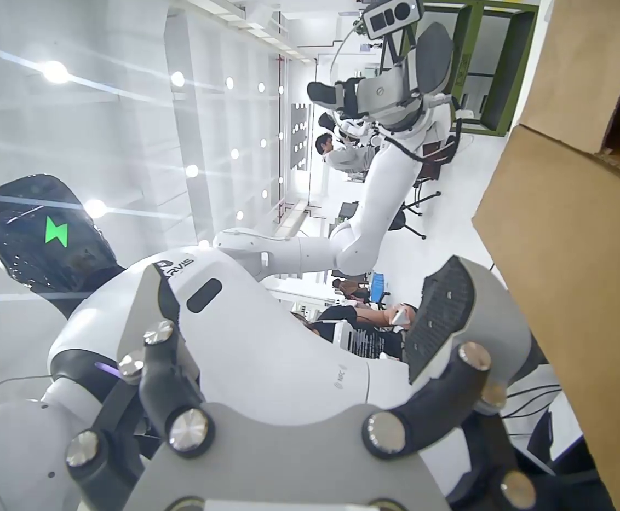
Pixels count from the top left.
Prompt: Depth estimate for the surface at (423, 505), please. (in inches) Roughly is fine.
Response: Roughly 2 inches.

Prompt: How far does the surface at (435, 52) sit from the surface at (127, 452)? (in inches) Roughly is fine.
Response: Roughly 13 inches.

Prompt: Estimate the true distance between the surface at (53, 365) and the surface at (489, 470). (in inches) Roughly is fine.
Response: Roughly 18 inches.

Prompt: How far does the camera sit from the surface at (127, 452)? (in inches) Roughly is fine.
Response: Roughly 3 inches.

Prompt: How far from the camera would you say the surface at (53, 365) is? (in inches) Roughly is fine.
Response: Roughly 12 inches.

Prompt: Please report the distance between the lens and the surface at (435, 52). (in inches) Roughly is fine.
Response: Roughly 9 inches.

Prompt: the camera and the surface at (325, 404) more than 30 inches apart?
Response: No.

